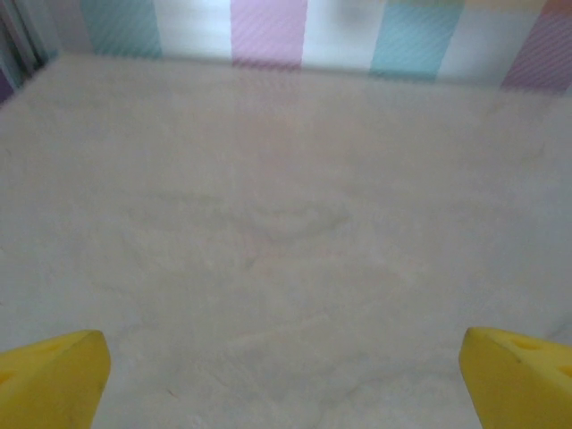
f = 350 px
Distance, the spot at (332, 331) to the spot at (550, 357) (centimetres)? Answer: 14 cm
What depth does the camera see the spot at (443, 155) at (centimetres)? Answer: 33 cm
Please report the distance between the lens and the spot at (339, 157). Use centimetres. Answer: 32 cm
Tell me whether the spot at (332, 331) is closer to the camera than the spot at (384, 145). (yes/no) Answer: yes
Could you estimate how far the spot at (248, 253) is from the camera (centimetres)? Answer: 24 cm
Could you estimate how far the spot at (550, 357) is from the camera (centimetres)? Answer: 7 cm
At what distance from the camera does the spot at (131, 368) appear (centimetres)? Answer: 18 cm
